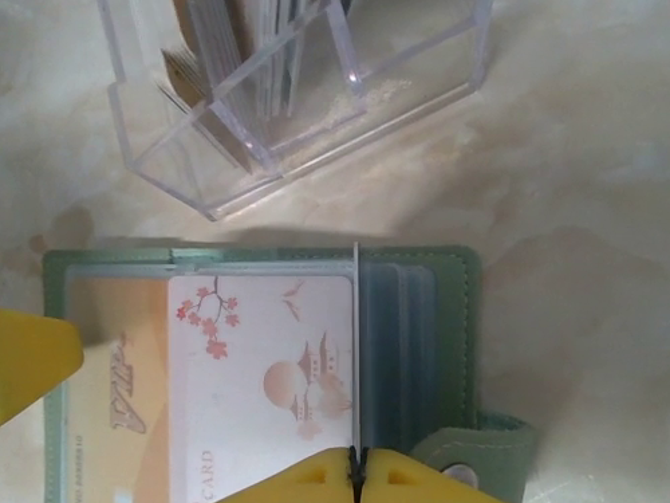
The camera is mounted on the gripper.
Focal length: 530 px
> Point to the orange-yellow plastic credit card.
(129, 368)
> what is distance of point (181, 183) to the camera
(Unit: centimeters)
It's roughly 18.2 cm from the lens.
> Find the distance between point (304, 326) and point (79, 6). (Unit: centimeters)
16.3 cm or so.
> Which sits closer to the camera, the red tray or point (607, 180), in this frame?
I can't spot any red tray.
